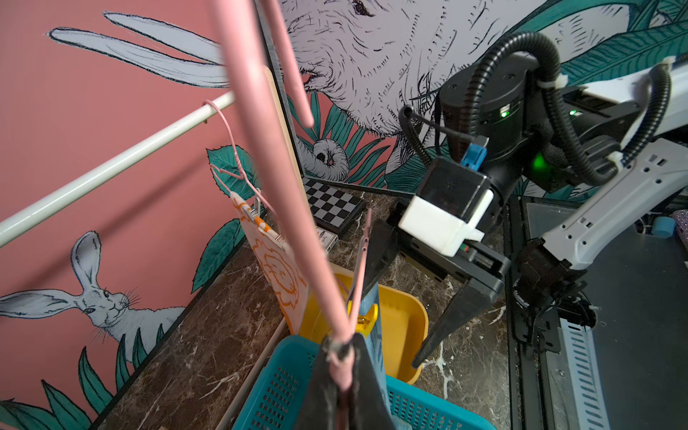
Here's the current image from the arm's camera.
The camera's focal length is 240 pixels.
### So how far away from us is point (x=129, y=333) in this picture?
From where the picture was taken, point (x=129, y=333) is about 0.541 m away.

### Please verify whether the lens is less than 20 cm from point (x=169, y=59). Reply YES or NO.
NO

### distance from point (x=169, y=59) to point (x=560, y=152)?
A straight line from point (x=169, y=59) to point (x=560, y=152) would be 0.719 m long.

